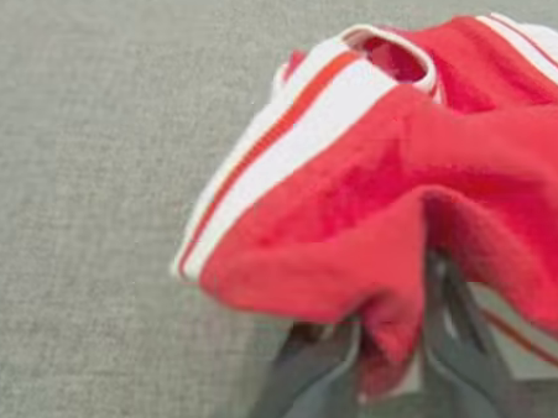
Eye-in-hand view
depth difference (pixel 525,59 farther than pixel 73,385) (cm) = 7.7
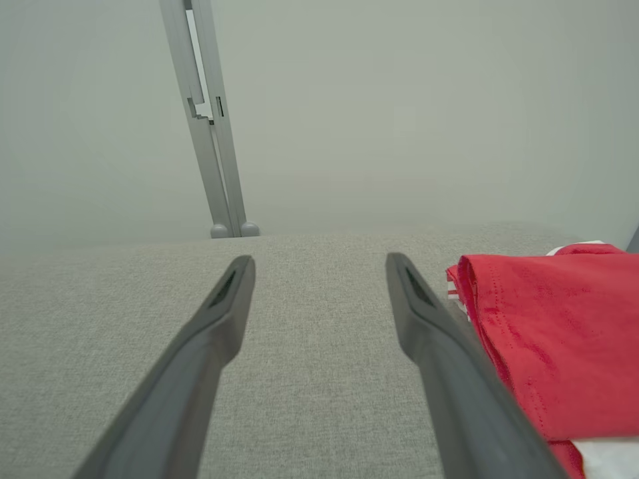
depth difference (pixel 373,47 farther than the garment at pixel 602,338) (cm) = 36.1
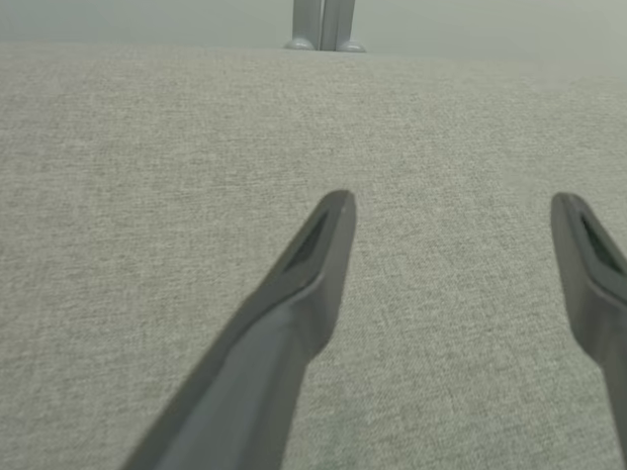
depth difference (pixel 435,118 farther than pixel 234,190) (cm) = 5.5
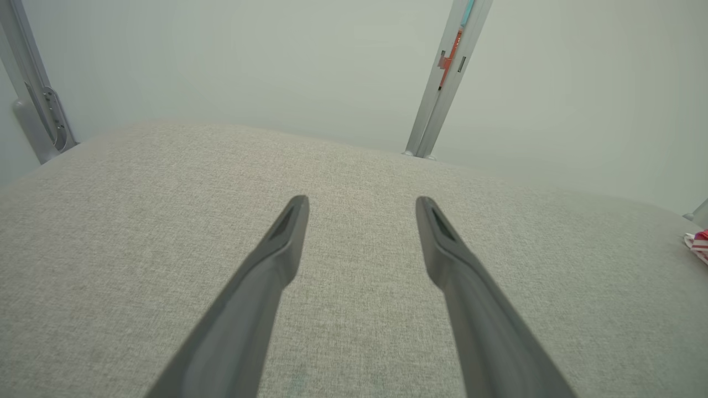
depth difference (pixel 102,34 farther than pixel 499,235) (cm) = 31.0
